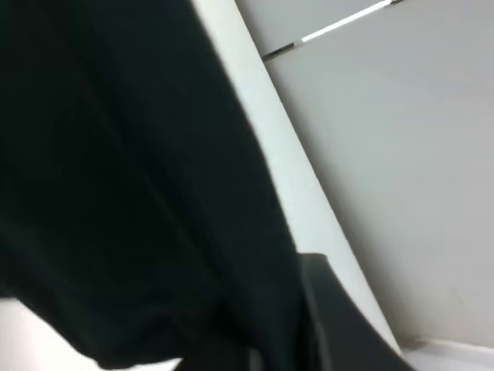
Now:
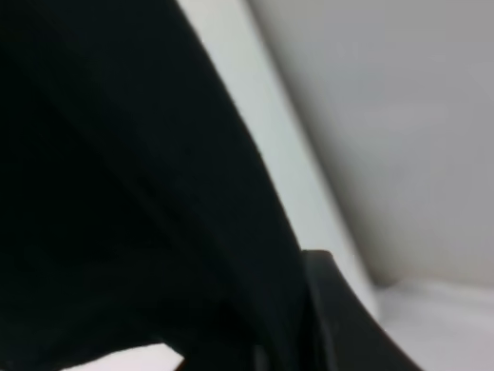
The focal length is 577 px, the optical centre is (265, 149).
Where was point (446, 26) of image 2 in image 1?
[449, 115]
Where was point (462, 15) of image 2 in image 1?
[460, 107]
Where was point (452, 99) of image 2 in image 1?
[459, 173]
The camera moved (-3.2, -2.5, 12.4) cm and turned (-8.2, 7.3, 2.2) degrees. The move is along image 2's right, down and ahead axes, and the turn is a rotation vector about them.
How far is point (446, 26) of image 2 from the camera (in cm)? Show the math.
In image 1: (449, 115)
Lens distortion: small
Without the rotation = (449, 115) rotated by (8.2, -7.3, -2.2) degrees = (370, 28)
Shift in x = 370 - 446 = -76 px
Pixels from centre = 370 - 265 = 105 px
Depth = (focal length × move right - pixels from centre × move ahead) / shift = (577 × (-3.2) - 105 × 12.4) / (-76) = (-1846.4 - 1302) / (-76) = -3148.4 / (-76) = 41.4 cm
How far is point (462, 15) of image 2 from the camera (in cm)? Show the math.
In image 1: (460, 107)
Lens distortion: small
Without the rotation = (460, 107) rotated by (8.2, -7.3, -2.2) degrees = (381, 19)
Shift in x = 381 - 462 = -81 px
Pixels from centre = 381 - 265 = 116 px
Depth = (focal length × move right - pixels from centre × move ahead) / shift = (577 × (-3.2) - 116 × 12.4) / (-81) = (-1846.4 - 1438.4) / (-81) = -3284.8 / (-81) = 40.6 cm
